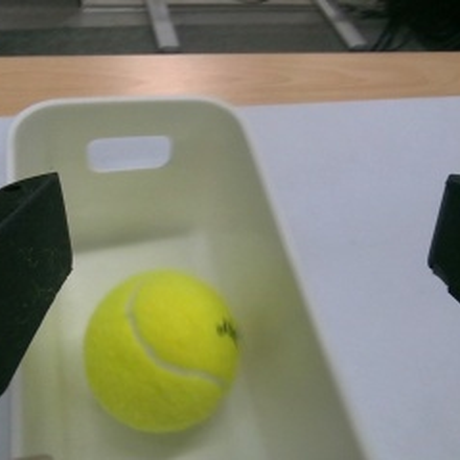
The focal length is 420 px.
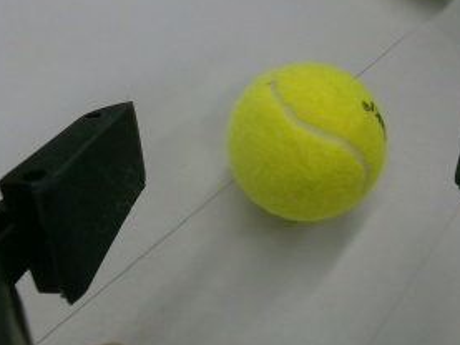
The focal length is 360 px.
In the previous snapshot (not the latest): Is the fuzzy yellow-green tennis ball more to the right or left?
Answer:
Left
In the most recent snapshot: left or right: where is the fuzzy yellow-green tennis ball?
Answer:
Right
